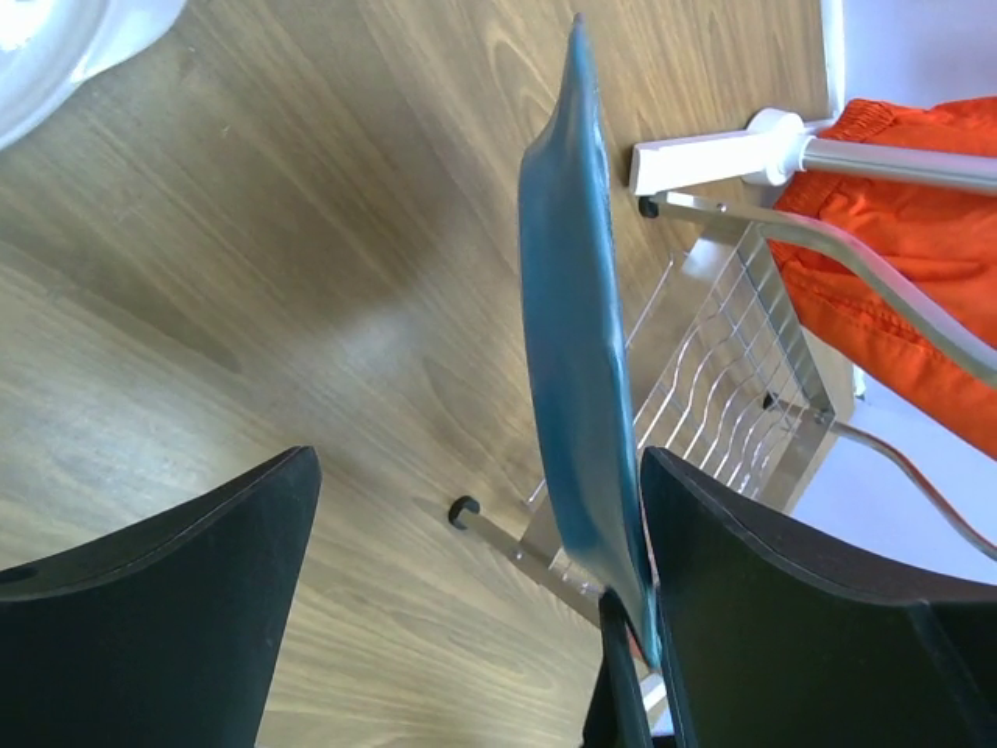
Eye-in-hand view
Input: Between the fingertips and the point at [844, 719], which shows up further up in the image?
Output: the fingertips
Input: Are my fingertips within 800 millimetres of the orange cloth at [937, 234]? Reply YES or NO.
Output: YES
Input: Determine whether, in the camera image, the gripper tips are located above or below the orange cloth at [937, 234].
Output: below
